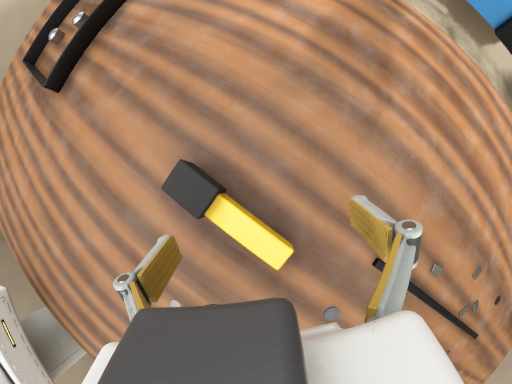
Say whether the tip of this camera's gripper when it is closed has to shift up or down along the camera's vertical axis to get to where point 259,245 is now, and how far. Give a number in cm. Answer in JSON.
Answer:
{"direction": "down", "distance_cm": 2.0}

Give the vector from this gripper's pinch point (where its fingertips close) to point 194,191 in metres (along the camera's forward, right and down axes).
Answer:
(0.029, -0.061, -0.031)

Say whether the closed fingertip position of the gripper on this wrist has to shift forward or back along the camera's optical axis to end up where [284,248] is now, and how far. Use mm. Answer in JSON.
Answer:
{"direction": "forward", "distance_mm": 33}

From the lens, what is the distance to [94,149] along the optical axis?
248 millimetres

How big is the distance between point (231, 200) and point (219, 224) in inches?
1.09

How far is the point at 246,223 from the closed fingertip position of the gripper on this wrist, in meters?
0.038

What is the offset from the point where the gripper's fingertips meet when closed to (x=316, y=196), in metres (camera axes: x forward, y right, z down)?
(0.055, 0.059, -0.026)

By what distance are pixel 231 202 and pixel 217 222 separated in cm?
2.3

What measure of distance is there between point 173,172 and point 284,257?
0.438ft

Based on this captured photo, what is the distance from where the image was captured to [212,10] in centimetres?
23.1

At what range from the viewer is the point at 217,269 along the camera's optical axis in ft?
0.771

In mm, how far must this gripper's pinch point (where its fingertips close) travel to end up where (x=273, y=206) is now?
63

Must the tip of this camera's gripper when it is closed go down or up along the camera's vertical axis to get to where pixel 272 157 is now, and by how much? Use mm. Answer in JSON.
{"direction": "up", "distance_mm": 67}

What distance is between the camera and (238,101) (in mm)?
230

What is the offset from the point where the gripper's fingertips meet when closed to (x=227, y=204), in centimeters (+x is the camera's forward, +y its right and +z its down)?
(3.7, -3.1, -1.9)

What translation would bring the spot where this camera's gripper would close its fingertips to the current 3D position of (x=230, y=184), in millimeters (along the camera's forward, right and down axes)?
(62, -31, -38)

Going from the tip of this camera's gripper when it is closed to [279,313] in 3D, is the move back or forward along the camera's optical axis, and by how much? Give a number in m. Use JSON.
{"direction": "back", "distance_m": 0.140}

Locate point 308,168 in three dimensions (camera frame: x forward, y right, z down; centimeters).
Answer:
(22.6, 5.5, -2.5)

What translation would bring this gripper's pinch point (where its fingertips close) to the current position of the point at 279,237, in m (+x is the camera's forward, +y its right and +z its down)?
(0.044, 0.019, 0.014)

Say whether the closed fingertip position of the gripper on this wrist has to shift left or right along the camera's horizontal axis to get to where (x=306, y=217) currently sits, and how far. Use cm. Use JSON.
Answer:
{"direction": "right", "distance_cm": 4.9}
